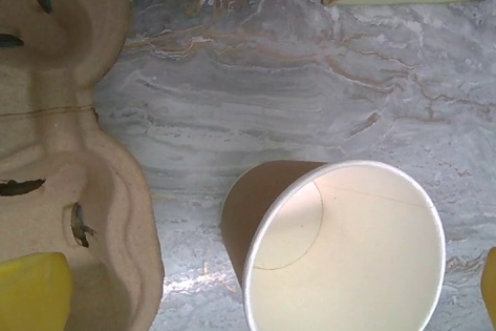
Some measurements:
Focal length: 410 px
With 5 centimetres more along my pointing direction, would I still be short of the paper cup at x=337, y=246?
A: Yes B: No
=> A
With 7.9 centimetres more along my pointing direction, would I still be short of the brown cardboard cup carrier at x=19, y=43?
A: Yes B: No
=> A
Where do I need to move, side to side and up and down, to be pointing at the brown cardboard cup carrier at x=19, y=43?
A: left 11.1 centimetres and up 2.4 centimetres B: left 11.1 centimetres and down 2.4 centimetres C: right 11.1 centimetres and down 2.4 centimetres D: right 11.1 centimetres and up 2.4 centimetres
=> A
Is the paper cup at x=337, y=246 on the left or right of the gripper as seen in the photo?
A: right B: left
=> A
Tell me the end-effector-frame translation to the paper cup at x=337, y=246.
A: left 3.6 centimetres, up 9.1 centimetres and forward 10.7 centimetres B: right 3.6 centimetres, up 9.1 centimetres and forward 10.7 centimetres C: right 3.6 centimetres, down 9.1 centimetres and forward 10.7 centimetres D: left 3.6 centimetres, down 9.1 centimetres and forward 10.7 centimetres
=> C
